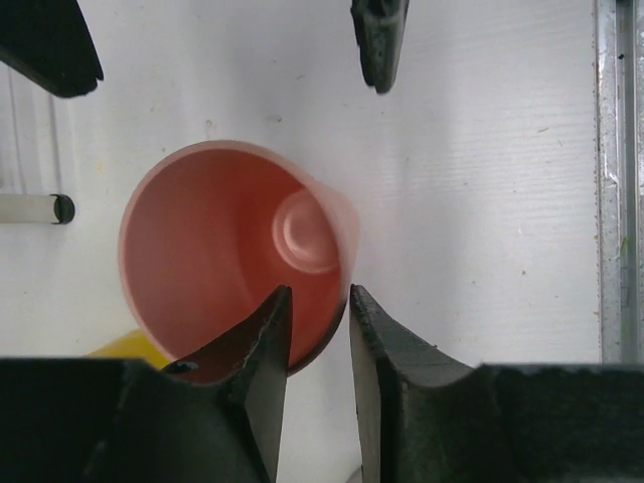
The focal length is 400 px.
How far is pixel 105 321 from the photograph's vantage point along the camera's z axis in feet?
1.001

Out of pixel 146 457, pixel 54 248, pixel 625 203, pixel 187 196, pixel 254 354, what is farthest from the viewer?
pixel 54 248

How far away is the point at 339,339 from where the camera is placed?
264 mm

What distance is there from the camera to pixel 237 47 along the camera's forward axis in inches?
10.13

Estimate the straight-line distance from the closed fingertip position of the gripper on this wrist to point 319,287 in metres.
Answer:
0.092

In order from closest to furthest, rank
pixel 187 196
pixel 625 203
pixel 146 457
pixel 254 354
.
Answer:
pixel 146 457
pixel 254 354
pixel 187 196
pixel 625 203

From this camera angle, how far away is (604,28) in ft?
0.705

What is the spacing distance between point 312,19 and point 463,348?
228 mm

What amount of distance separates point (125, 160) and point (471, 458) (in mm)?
308

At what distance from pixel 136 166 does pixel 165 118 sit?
41 millimetres

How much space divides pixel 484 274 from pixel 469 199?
47 mm

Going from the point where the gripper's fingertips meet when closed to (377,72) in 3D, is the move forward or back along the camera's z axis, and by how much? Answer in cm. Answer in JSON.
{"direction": "back", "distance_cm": 7.6}

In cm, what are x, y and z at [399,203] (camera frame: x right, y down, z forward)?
(4.8, -2.6, 24.7)

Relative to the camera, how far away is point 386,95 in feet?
0.791

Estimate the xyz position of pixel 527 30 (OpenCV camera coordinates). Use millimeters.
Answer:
(116, -121, 221)

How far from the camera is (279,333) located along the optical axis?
0.096 m

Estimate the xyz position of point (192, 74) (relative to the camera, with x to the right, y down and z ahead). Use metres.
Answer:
(-0.088, -0.116, 0.266)

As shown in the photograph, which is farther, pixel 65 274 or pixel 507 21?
pixel 65 274

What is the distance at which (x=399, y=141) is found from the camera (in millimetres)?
243

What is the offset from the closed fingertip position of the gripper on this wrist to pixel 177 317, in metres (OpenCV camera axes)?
(-0.059, 0.011, 0.009)

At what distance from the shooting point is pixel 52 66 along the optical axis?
0.296ft

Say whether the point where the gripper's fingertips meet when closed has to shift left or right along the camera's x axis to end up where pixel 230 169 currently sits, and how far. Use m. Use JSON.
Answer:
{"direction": "left", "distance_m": 0.039}

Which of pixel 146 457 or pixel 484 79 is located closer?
pixel 146 457

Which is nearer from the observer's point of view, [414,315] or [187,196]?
[187,196]

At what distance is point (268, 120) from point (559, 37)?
176mm

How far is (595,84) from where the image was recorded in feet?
0.713

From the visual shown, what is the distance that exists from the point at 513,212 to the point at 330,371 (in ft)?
0.510
